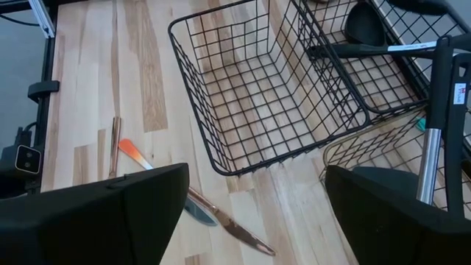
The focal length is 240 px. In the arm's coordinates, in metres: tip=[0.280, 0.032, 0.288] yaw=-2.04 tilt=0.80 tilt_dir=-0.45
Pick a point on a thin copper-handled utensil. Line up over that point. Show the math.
Thin copper-handled utensil: pixel (234, 229)
Going straight down, the gripper lands at: (246, 226)
Gap right in the picture ≈ -0.019 m
Gap up in the picture ≈ -0.004 m
Picture right, in the arm's axes = (cos(yaw), sin(yaw)) = (cos(-2.04), sin(-2.04)) = (-0.452, -0.892)
Picture up, in the arm's axes = (-sin(yaw), cos(yaw)) = (0.892, -0.452)
Move = gap right × picture right + gap up × picture up = -0.019 × (-0.452, -0.892) + (-0.004) × (0.892, -0.452) = (0.005, 0.019) m
Target = tip + move = (0.280, 0.032) + (0.005, 0.019) = (0.285, 0.051) m
Length of the move = √(0.005² + 0.019²) = 0.01965 m
Lined up already (within 0.02 m)? 0.01965 < 0.02, so yes
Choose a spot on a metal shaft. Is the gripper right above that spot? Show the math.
Metal shaft: pixel (427, 175)
Going straight down, the gripper lands at: (246, 226)
Gap right in the picture ≈ 0.245 m
Gap up in the picture ≈ 0.056 m
Picture right, in the arm's axes = (cos(yaw), sin(yaw)) = (cos(-2.04), sin(-2.04)) = (-0.452, -0.892)
Picture up, in the arm's axes = (-sin(yaw), cos(yaw)) = (0.892, -0.452)
Move = gap right × picture right + gap up × picture up = 0.245 × (-0.452, -0.892) + 0.056 × (0.892, -0.452) = (-0.061, -0.244) m
Target = tip + move = (0.280, 0.032) + (-0.061, -0.244) = (0.219, -0.212) m
Length of the move = √((-0.061)² + (-0.244)²) = 0.252 m
Lined up (within 0.02 m)? 0.252 ≥ 0.02, so no
